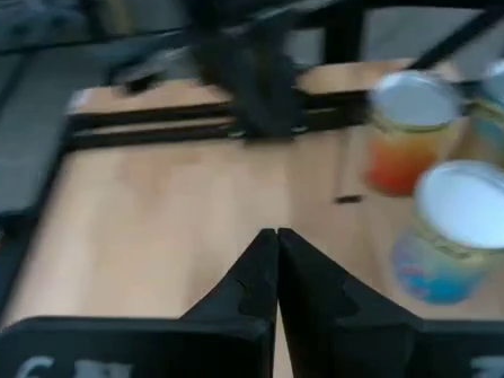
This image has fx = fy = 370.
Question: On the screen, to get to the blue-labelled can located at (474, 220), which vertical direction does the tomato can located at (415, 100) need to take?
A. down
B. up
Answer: A

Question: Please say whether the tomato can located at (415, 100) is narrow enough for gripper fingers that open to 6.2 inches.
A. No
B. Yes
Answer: B

